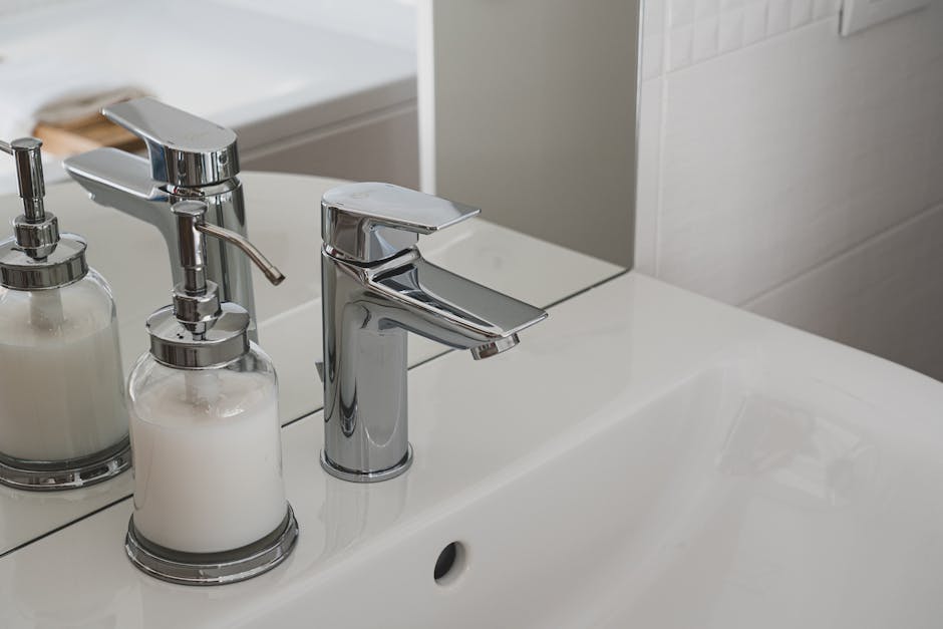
1. Check whether the width of the soap dispenser nozzle at (x=202, y=300) is under 10 cm.
yep
2. From the image, estimate how long the soap dispenser nozzle at (x=202, y=300) really is.
Based on the photo, the length of the soap dispenser nozzle at (x=202, y=300) is estimated at 7.6 cm.
